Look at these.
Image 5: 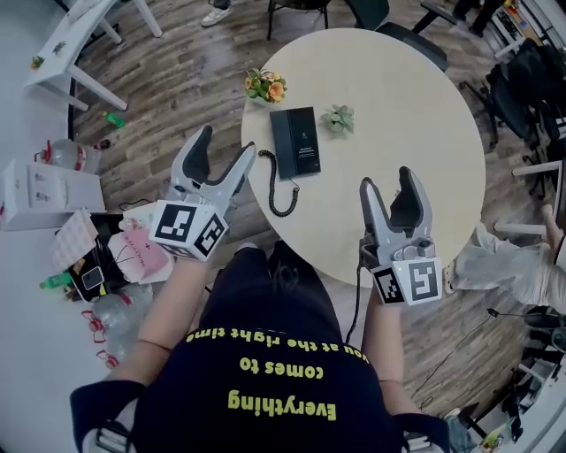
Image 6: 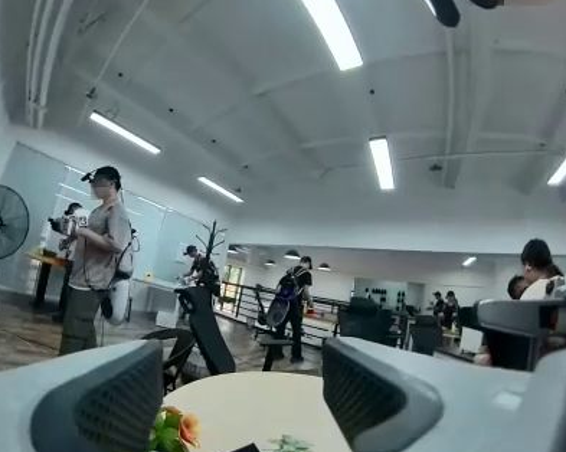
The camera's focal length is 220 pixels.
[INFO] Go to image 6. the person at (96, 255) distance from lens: 118 cm
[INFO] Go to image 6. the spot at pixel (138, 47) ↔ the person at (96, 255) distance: 288 cm
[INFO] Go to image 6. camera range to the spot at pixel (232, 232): 611 cm
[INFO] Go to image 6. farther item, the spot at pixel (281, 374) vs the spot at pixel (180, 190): The spot at pixel (180, 190)
